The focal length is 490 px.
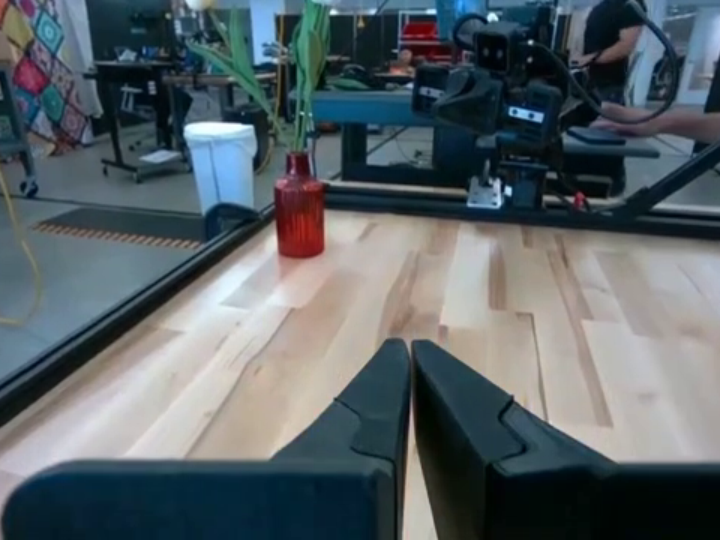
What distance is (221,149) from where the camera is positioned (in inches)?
122.42

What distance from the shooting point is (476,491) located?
2.42 inches

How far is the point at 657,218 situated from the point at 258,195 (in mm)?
3143

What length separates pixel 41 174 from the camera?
443.2 cm

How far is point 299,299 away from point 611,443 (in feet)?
1.001

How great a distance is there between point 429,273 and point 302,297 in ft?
0.502

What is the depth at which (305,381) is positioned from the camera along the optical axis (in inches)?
14.73

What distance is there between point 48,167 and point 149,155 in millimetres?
1070

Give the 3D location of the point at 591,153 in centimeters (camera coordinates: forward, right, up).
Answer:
(95.8, 46.1, 23.2)

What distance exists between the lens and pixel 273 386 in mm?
368

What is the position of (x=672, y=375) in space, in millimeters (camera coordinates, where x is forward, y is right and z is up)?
(382, 250, -85)

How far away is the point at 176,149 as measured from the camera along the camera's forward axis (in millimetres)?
4780

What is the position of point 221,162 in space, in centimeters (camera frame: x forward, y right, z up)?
(316.7, -90.1, 69.7)

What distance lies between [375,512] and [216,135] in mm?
3281

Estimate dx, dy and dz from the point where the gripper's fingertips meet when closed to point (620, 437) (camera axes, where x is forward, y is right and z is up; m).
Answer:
(0.209, 0.162, -0.091)

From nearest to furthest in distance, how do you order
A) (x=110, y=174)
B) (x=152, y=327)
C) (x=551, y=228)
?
(x=152, y=327) < (x=551, y=228) < (x=110, y=174)

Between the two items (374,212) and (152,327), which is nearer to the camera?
(152,327)

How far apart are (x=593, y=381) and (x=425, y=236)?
34.2cm

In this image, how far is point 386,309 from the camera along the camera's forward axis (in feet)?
1.575

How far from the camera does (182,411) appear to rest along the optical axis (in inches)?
13.44

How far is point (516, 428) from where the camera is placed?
0.065m

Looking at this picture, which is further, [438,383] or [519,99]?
[519,99]

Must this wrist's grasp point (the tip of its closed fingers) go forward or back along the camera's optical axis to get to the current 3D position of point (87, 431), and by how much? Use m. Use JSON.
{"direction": "forward", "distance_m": 0.212}

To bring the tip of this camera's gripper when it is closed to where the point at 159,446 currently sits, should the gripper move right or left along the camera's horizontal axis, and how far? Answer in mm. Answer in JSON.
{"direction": "left", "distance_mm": 140}

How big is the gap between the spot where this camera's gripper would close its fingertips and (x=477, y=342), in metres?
0.332

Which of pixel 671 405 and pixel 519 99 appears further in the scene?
pixel 519 99

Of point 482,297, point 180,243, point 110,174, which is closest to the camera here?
point 482,297
